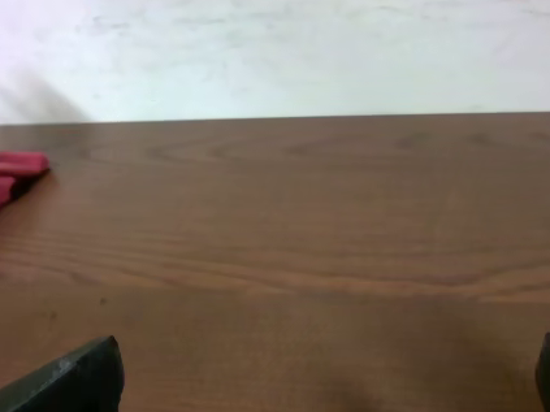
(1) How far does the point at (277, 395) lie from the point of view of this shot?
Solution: about 263 millimeters
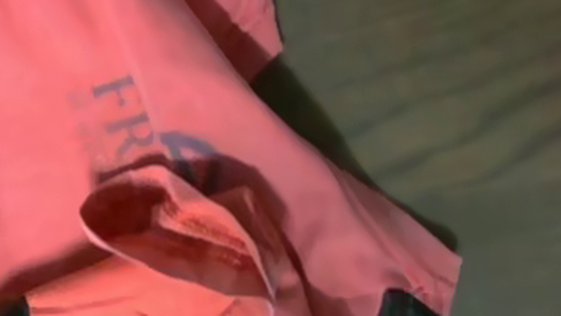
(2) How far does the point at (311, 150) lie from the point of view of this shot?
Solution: about 274 millimeters
